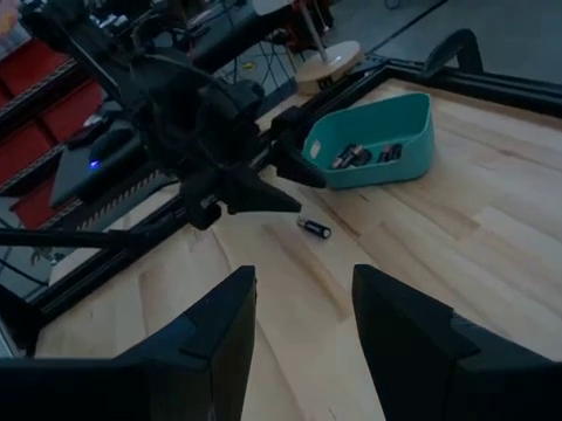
Query: State which way the teal bin at pixel <390, 123> must move sideways for it to be horizontally centred in the photo.
[a] right
[b] left
Result: b
Query: Please state how far the small dark battery at pixel <322, 232> has to travel left/right, up/down and forward/back, in directions relative to the camera, to get to the teal bin at pixel <390, 123>.
[a] 97 mm left, 139 mm down, 54 mm forward
[b] 97 mm right, 139 mm up, 54 mm forward
[c] 97 mm right, 139 mm down, 54 mm forward
[d] 97 mm left, 139 mm up, 54 mm forward
Result: b
